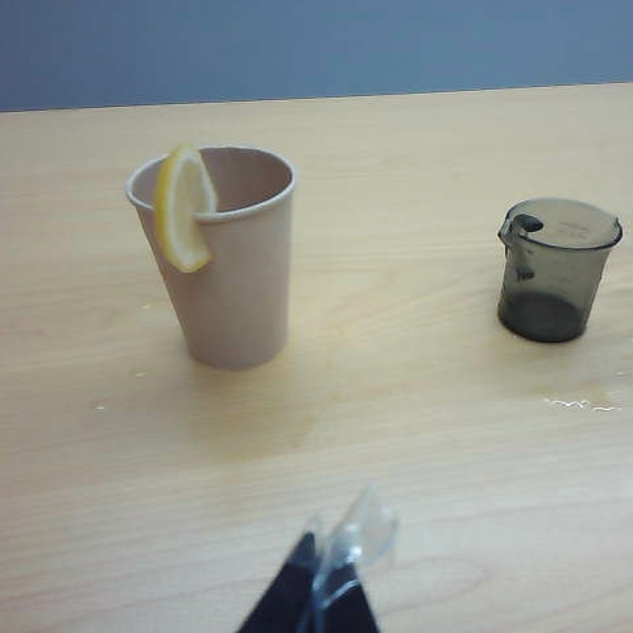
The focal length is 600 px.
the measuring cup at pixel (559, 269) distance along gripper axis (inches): 8.3
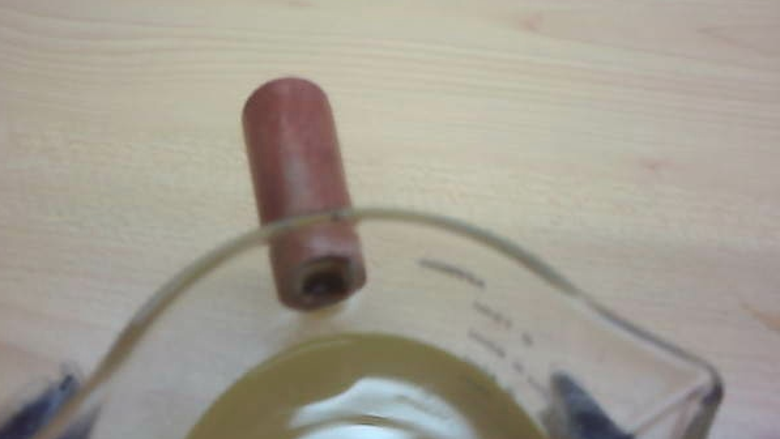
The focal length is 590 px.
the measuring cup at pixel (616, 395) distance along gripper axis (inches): 0.6
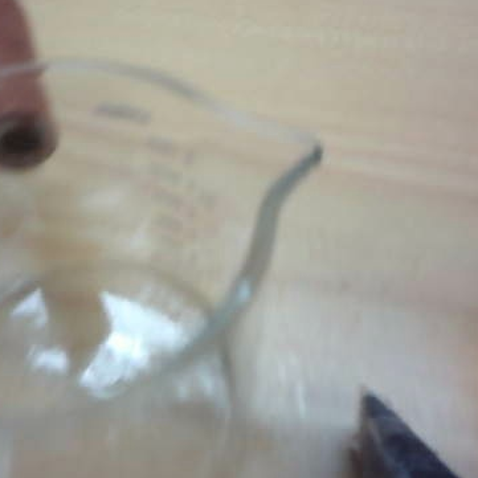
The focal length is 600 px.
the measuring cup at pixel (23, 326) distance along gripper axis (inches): 1.0
